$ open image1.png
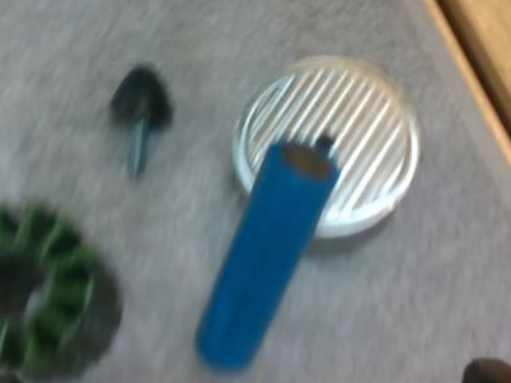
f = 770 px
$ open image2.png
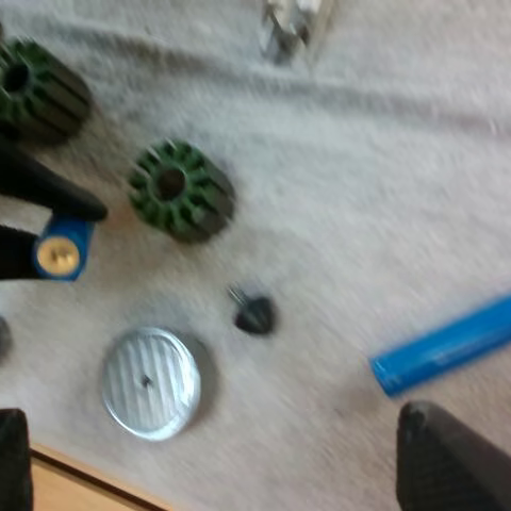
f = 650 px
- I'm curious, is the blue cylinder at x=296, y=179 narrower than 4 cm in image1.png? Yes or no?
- yes
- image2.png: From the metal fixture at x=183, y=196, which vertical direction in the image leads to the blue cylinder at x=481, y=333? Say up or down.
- down
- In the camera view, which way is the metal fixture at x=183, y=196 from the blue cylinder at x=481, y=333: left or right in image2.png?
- left
